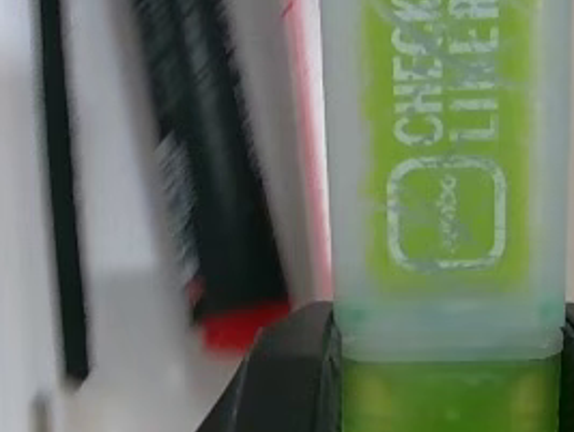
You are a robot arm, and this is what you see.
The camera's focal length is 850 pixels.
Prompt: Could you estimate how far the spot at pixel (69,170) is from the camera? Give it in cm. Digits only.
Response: 17.4

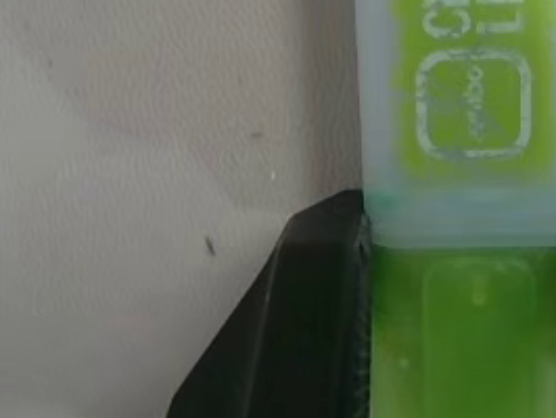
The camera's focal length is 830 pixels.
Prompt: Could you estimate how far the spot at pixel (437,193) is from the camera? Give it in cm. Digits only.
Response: 8.2

